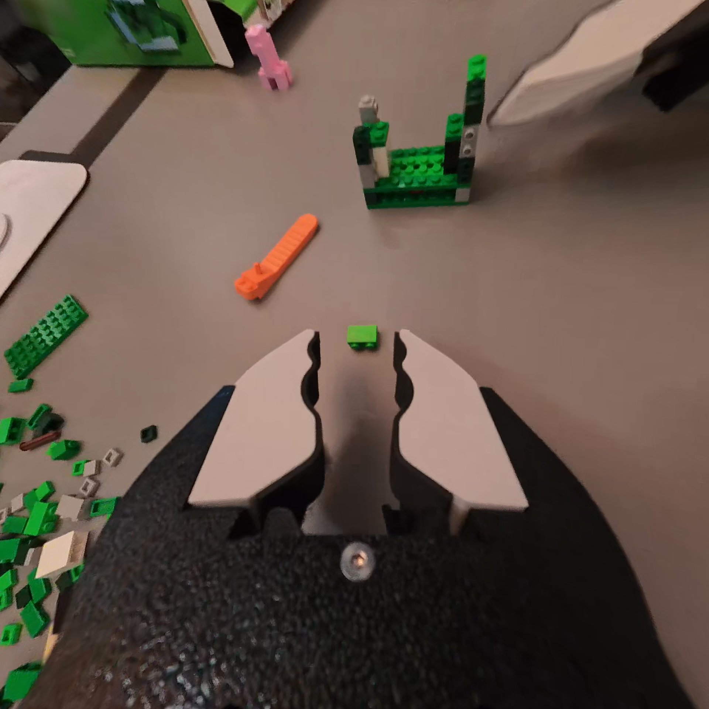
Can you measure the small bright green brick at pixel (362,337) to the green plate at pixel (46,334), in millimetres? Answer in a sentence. The Euclidean distance from the small bright green brick at pixel (362,337) to the green plate at pixel (46,334) measures 242 millimetres.
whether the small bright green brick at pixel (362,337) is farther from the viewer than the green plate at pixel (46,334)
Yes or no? No
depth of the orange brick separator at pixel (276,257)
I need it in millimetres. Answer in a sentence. The orange brick separator at pixel (276,257) lies at roughly 197 millimetres from the camera.
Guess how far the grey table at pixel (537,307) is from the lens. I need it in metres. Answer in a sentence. The camera is separated from the grey table at pixel (537,307) by 0.154 metres.
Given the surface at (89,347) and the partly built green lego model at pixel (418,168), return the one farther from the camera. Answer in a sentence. Comparing how far the surface at (89,347) and the partly built green lego model at pixel (418,168) are from the camera, the farther is the surface at (89,347).
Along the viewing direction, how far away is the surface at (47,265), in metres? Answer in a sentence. Relative to the camera, the surface at (47,265) sits at a depth of 0.259 metres.
